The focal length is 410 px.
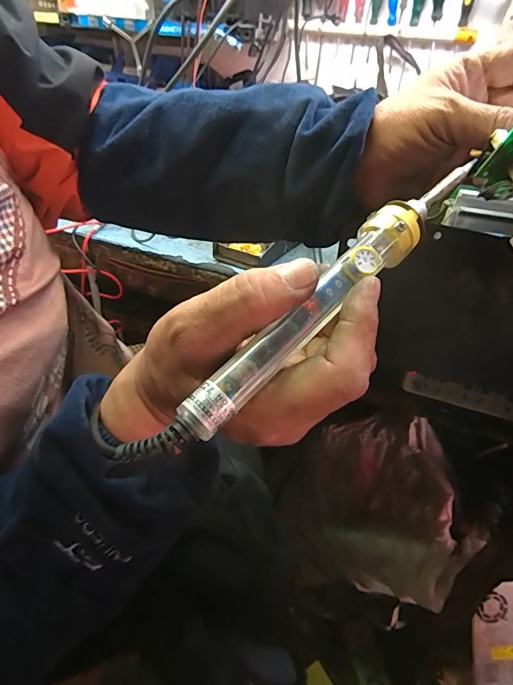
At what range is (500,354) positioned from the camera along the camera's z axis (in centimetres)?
32.4

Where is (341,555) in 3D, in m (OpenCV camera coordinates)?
(0.172, 0.428, 0.820)

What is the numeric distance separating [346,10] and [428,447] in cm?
102.5

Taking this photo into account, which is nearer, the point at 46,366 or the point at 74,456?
the point at 74,456

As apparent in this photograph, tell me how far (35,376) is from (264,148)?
0.220 meters

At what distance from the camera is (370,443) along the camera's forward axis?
889mm

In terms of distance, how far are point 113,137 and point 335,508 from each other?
30.11 inches

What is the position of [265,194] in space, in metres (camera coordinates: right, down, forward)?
(0.007, -0.110, 0.304)

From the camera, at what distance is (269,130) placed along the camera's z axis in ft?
0.954

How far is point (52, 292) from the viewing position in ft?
0.993

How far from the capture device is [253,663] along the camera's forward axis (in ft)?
1.152

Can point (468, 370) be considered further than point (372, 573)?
No

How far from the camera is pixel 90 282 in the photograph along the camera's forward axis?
57.6cm

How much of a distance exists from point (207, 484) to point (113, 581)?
0.235 ft

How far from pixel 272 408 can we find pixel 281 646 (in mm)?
336

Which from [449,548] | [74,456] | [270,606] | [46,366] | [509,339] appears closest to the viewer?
[74,456]

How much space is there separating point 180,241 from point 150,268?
0.183 ft

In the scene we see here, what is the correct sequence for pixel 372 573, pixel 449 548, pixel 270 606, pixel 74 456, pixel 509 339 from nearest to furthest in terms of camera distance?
1. pixel 74 456
2. pixel 509 339
3. pixel 270 606
4. pixel 449 548
5. pixel 372 573

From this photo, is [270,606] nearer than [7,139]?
No

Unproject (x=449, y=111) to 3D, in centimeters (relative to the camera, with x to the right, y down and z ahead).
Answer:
(12.1, -14.4, 25.4)

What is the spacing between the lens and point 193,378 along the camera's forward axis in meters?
0.186

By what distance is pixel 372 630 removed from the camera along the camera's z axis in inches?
33.95

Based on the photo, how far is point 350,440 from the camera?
0.901 m
